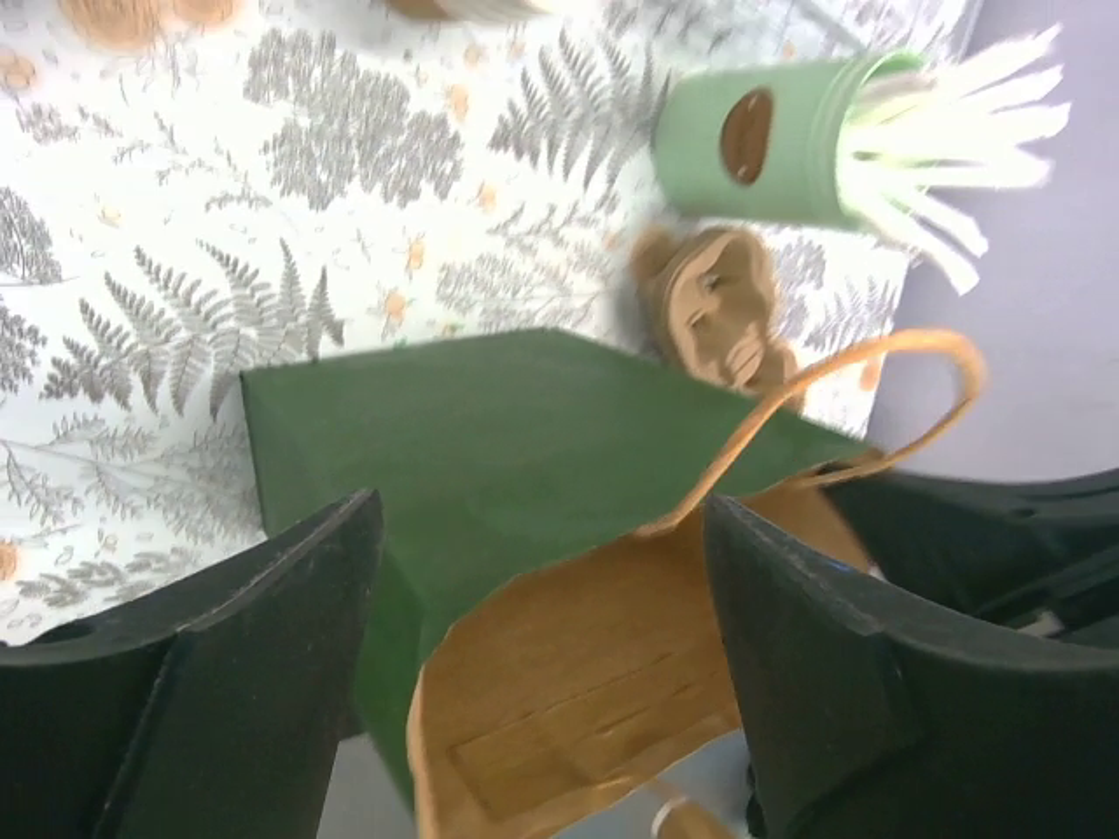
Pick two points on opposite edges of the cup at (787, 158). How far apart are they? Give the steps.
True span ≈ 9.8 cm
Endpoints: (787, 63), (787, 222)
Apparent span = 222 - 63 = 159 px
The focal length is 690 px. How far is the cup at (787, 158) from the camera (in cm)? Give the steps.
Depth = focal length * true span / apparent span = 690 * 9.8 / 159 = 42.5 cm
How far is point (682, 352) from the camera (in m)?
0.503
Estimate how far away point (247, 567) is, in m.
0.099
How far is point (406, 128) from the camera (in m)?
0.402
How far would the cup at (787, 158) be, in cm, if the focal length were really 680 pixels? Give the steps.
Depth = focal length * true span / apparent span = 680 * 9.8 / 159 = 41.9 cm
